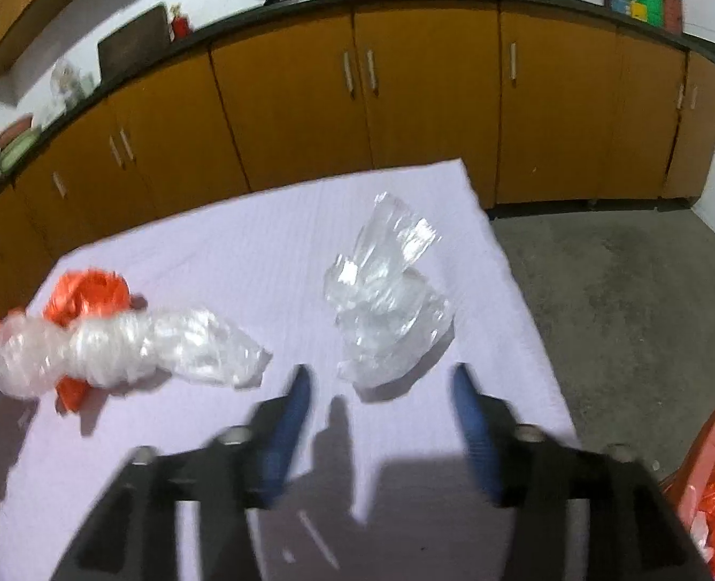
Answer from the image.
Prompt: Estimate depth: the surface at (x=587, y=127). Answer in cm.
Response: Approximately 74.0 cm

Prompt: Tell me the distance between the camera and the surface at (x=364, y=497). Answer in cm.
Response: Approximately 11.4 cm

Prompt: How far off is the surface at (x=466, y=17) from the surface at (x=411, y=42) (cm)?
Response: Approximately 16.1 cm

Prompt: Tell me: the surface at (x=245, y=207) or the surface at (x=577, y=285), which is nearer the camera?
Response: The surface at (x=245, y=207)

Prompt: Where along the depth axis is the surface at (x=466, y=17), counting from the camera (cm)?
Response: Approximately 57.1 cm

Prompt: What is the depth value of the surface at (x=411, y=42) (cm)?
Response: Approximately 63.4 cm

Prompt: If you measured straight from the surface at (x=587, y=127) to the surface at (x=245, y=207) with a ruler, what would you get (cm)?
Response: Approximately 101.7 cm

